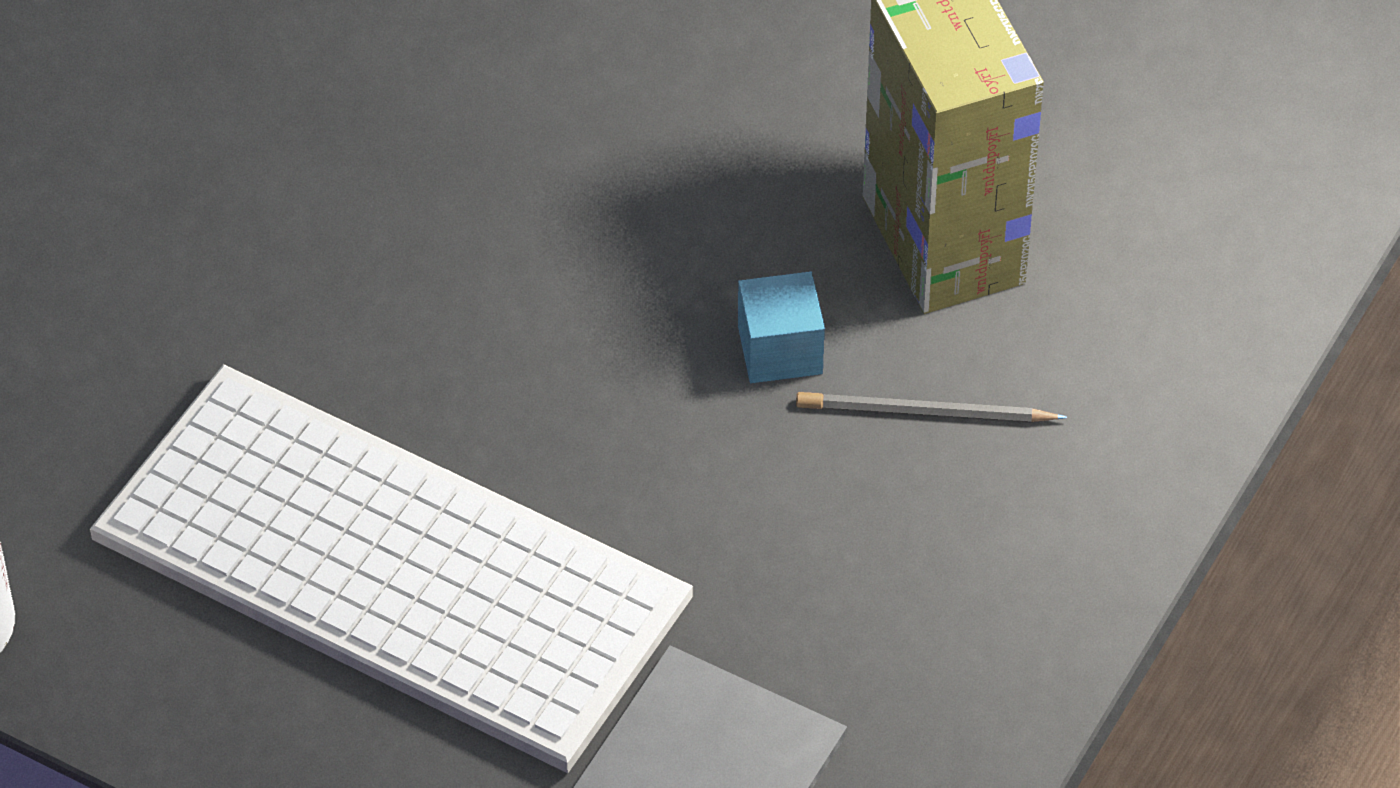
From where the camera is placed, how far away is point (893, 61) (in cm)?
251.9

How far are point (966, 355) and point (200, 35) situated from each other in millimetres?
505

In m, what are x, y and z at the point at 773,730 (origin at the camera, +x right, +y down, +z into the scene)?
(0.039, 0.177, 2.428)

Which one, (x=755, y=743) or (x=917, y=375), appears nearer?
(x=755, y=743)

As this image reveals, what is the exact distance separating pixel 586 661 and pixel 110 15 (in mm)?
556

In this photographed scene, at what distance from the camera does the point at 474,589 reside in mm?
2471

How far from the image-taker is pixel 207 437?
2.53 m

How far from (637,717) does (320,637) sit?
0.574 feet

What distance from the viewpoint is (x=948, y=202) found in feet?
8.31

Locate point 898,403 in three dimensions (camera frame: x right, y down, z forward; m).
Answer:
(0.110, 0.005, 2.559)

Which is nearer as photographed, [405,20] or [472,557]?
[472,557]

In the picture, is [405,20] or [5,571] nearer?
[5,571]

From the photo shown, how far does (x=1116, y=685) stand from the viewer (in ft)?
8.05

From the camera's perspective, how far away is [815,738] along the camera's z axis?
95.46 inches

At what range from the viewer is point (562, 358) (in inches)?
101.90

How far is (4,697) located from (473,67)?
50.3 cm

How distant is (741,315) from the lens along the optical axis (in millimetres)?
2576
